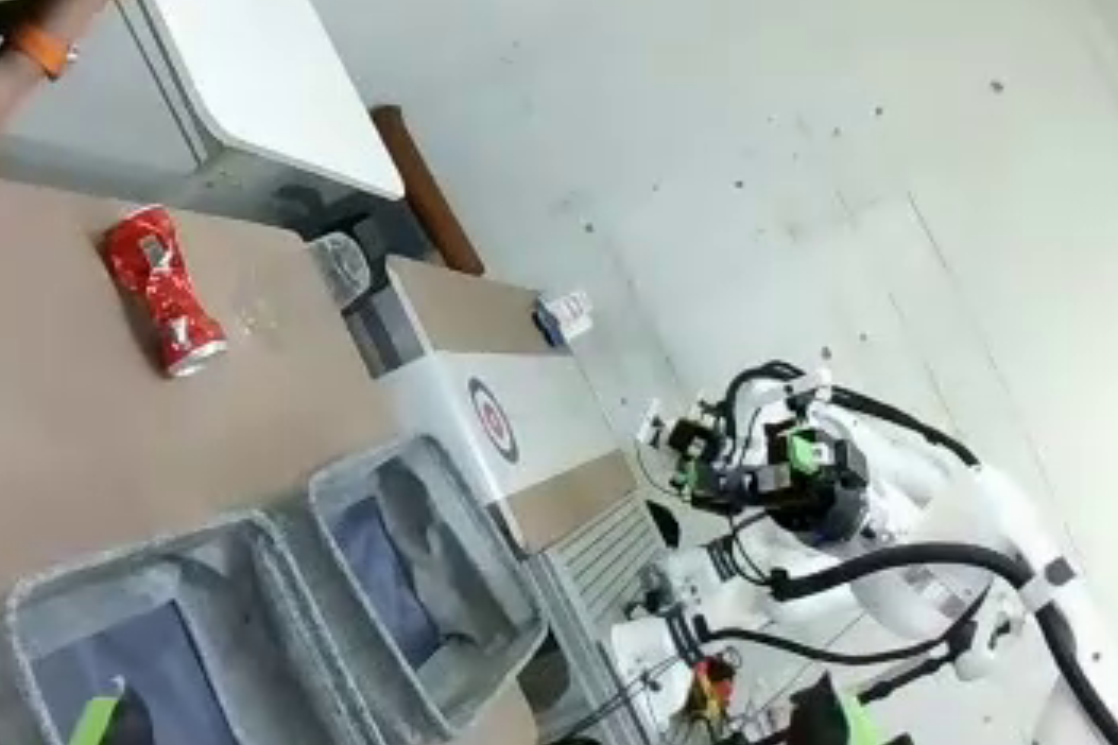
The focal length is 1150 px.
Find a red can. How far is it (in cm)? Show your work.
Position in the image: (138, 253)
Edge pixels: (127, 214), (196, 368)
Size in the image = √((196 − 127)² + (368 − 214)²) = 169 px
Actual size ≈ 12.7 cm
Distance = focal length × actual size ÷ size in the image = 1150 × 12.7 ÷ 169 = 86.4 cm
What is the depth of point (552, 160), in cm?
375.3
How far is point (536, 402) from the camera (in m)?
2.486
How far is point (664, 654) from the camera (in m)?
2.104
